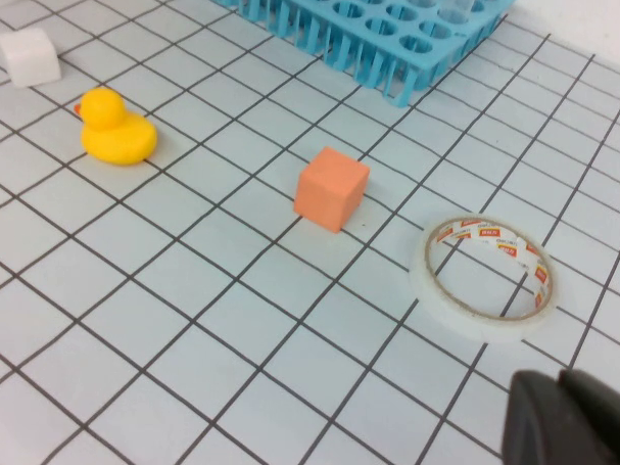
Question: Measure the straight-line distance from the tape roll near (484, 278) to the spot at (556, 448).
[1] 347 mm [2] 94 mm [3] 180 mm
Answer: 1

Question: From the spot at (297, 197), how far is the spot at (302, 271)?
[1] 53 mm [2] 11 mm [3] 25 mm [4] 5 mm
Answer: 1

Question: Please determine how far apart the spot at (612, 343) and the spot at (491, 276) are.
[1] 159 mm [2] 297 mm [3] 85 mm
Answer: 3

Question: Please give distance of the spot at (380, 398) from the spot at (308, 150).
[1] 96 mm [2] 204 mm
Answer: 2

Question: depth from camera for the tape roll near (484, 278)
[1] 1496 mm [2] 421 mm [3] 2819 mm [4] 794 mm
Answer: 2

Question: Check whether the distance from the camera to the spot at (491, 276) exceeds 300 mm.
[1] Yes [2] No
Answer: 1

Question: Which sits in front relative to the camera, the spot at (302, 271) or the spot at (556, 448)?
[1] the spot at (556, 448) [2] the spot at (302, 271)
Answer: 1

Question: I want the one farther from the camera, the spot at (308, 150) or the spot at (612, 343).
[1] the spot at (308, 150) [2] the spot at (612, 343)
Answer: 1

